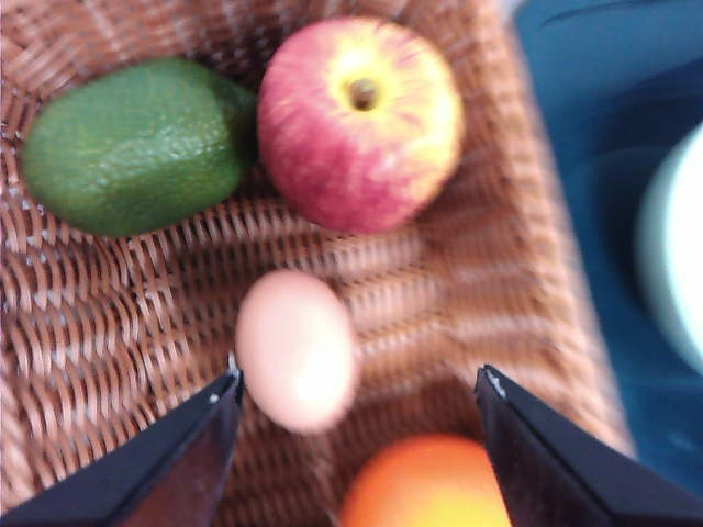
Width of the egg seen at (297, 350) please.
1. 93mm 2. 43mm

2.

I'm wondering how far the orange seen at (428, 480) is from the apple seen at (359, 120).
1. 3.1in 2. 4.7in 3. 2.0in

2.

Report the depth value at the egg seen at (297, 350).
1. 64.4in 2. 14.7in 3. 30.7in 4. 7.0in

4.

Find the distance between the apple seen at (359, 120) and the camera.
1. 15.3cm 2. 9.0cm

1.

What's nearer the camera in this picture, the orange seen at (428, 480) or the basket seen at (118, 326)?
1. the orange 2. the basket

1.

